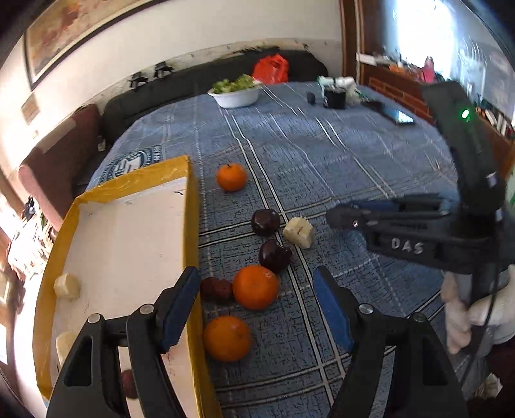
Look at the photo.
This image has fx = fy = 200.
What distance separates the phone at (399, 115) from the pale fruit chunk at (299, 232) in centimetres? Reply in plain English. 47.0 centimetres or so.
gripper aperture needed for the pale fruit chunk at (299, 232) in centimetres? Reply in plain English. It's about 2.9 centimetres across.
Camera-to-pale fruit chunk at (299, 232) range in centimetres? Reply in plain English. 17.0 centimetres.
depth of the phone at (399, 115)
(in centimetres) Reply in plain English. Maybe 36.3 centimetres.
